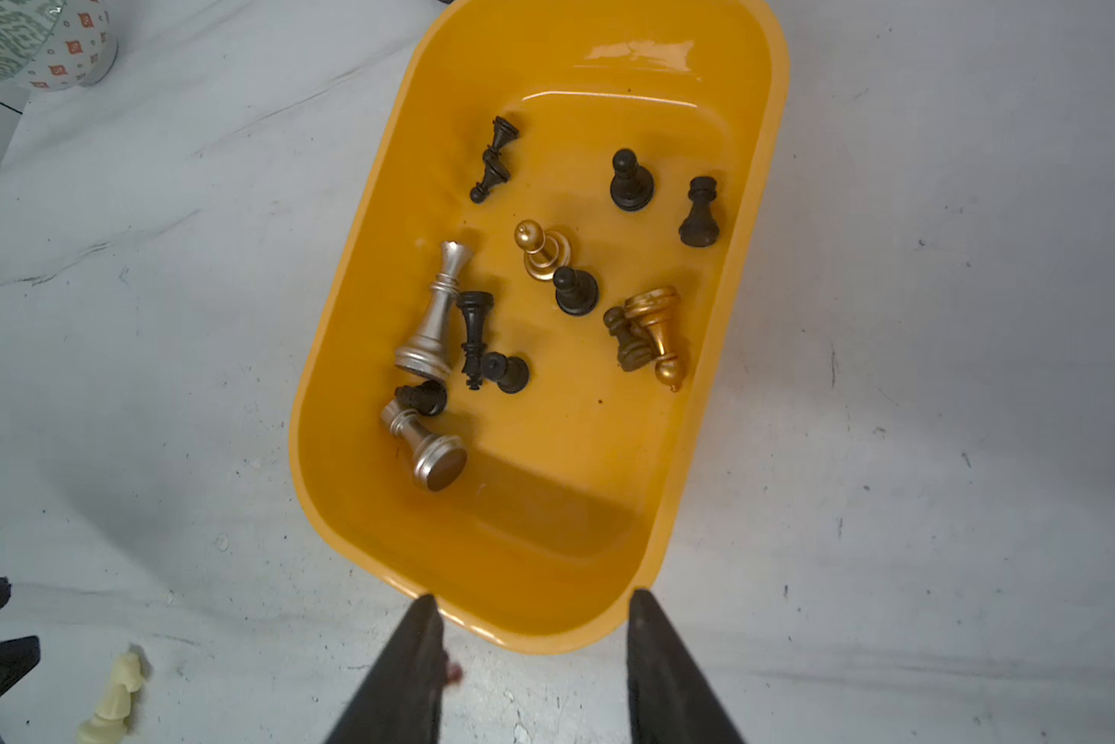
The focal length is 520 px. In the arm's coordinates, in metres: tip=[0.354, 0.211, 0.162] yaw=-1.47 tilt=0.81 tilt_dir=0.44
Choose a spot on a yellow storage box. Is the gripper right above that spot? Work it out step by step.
Yellow storage box: pixel (554, 508)
Going straight down, the gripper lands at: (635, 553)
Offset right in the image ~ -0.037 m
Offset up in the image ~ 0.017 m
Image right, in the arm's axes = (cos(yaw), sin(yaw)) = (cos(-1.47), sin(-1.47)) = (0.101, -0.995)
Image up, in the arm's axes = (-sin(yaw), cos(yaw)) = (0.995, 0.101)
Move = offset right * image right + offset up * image up = -0.037 * (0.101, -0.995) + 0.017 * (0.995, 0.101) = (0.013, 0.039) m
Goal = tip + move = (0.354, 0.211) + (0.013, 0.039) = (0.367, 0.250) m
Distance to move = sqrt(0.013**2 + 0.039**2) = 0.041 m
Lined up (within 0.02 m)? 0.041 >= 0.02, so no
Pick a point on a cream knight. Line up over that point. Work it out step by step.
Cream knight: pixel (112, 701)
Going straight down, the gripper lands at: (635, 553)
Offset right in the image ~ -0.303 m
Offset up in the image ~ -0.087 m
Image right, in the arm's axes = (cos(yaw), sin(yaw)) = (cos(-1.47), sin(-1.47)) = (0.101, -0.995)
Image up, in the arm's axes = (-sin(yaw), cos(yaw)) = (0.995, 0.101)
Move = offset right * image right + offset up * image up = -0.303 * (0.101, -0.995) + (-0.087) * (0.995, 0.101) = (-0.117, 0.293) m
Goal = tip + move = (0.354, 0.211) + (-0.117, 0.293) = (0.237, 0.504) m
Distance to move = sqrt((-0.117)**2 + 0.293**2) = 0.315 m
Lined up before the move (within 0.02 m)? 0.315 >= 0.02, so no
